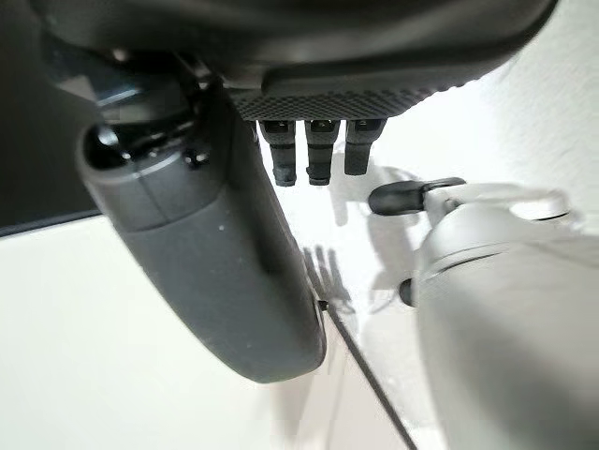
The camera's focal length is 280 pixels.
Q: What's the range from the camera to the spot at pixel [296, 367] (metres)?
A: 0.097 metres
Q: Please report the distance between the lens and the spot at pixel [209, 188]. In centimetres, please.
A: 5.6 centimetres
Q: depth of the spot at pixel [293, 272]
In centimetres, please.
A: 8.4 centimetres
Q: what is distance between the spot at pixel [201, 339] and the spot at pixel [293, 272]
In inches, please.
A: 1.3 inches
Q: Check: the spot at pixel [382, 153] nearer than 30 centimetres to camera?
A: No
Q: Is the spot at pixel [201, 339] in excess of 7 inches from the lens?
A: No
